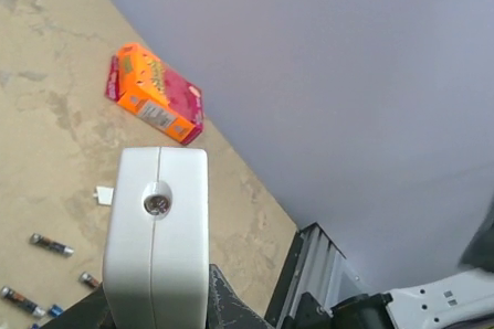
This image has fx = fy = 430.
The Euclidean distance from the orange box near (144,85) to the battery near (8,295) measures 34.7 centimetres.
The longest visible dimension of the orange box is 16.5 centimetres.
